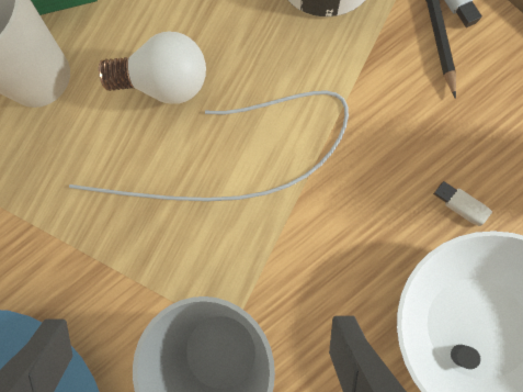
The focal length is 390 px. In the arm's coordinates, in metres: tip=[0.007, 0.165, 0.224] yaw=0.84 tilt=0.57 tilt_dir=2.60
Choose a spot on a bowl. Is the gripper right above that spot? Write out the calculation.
Bowl: at (509, 331)
Spot straight below the gripper: (238, 316)
Error right in the image ≈ 0.192 m
Error up in the image ≈ -0.015 m
Image right, in the arm's axes = (cos(yaw), sin(yaw)) = (cos(0.84), sin(0.84)) = (0.667, 0.745)
Image up, in the arm's axes = (-sin(yaw), cos(yaw)) = (-0.745, 0.667)
Move = error right × image right + error up × image up = 0.192 × (0.667, 0.745) + (-0.015) × (-0.745, 0.667) = (0.139, 0.133) m
New position = tip + move = (0.007, 0.165) + (0.139, 0.133) = (0.146, 0.298) m
Distance to move = √(0.139² + 0.133²) = 0.192 m
Lined up (within 0.02 m)? 0.192 ≥ 0.02, so no
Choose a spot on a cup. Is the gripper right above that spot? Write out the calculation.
Cup: at (203, 372)
Spot straight below the gripper: (238, 316)
Error right in the image ≈ -0.032 m
Error up in the image ≈ -0.045 m
Image right, in the arm's axes = (cos(yaw), sin(yaw)) = (cos(0.84), sin(0.84)) = (0.667, 0.745)
Image up, in the arm's axes = (-sin(yaw), cos(yaw)) = (-0.745, 0.667)
Move = error right × image right + error up × image up = -0.032 × (0.667, 0.745) + (-0.045) × (-0.745, 0.667) = (0.012, -0.054) m
New position = tip + move = (0.007, 0.165) + (0.012, -0.054) = (0.019, 0.111) m
Distance to move = √(0.012² + (-0.054)²) = 0.055 m
Lined up (within 0.02 m)? 0.055 ≥ 0.02, so no
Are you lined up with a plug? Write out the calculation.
Plug: at (463, 203)
Spot straight below the gripper: (238, 316)
Error right in the image ≈ 0.169 m
Error up in the image ≈ 0.079 m
Image right, in the arm's axes = (cos(yaw), sin(yaw)) = (cos(0.84), sin(0.84)) = (0.667, 0.745)
Image up, in the arm's axes = (-sin(yaw), cos(yaw)) = (-0.745, 0.667)
Move = error right × image right + error up × image up = 0.169 × (0.667, 0.745) + 0.079 × (-0.745, 0.667) = (0.054, 0.179) m
New position = tip + move = (0.007, 0.165) + (0.054, 0.179) = (0.061, 0.344) m
Distance to move = √(0.054² + 0.179²) = 0.187 m
Lined up (within 0.02 m)? 0.187 ≥ 0.02, so no
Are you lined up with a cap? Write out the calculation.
Cap: at (465, 356)
Spot straight below the gripper: (238, 316)
Error right in the image ≈ 0.155 m
Error up in the image ≈ -0.030 m
Image right, in the arm's axes = (cos(yaw), sin(yaw)) = (cos(0.84), sin(0.84)) = (0.667, 0.745)
Image up, in the arm's axes = (-sin(yaw), cos(yaw)) = (-0.745, 0.667)
Move = error right × image right + error up × image up = 0.155 × (0.667, 0.745) + (-0.030) × (-0.745, 0.667) = (0.126, 0.095) m
New position = tip + move = (0.007, 0.165) + (0.126, 0.095) = (0.133, 0.260) m
Distance to move = √(0.126² + 0.095²) = 0.158 m
Lined up (within 0.02 m)? 0.158 ≥ 0.02, so no
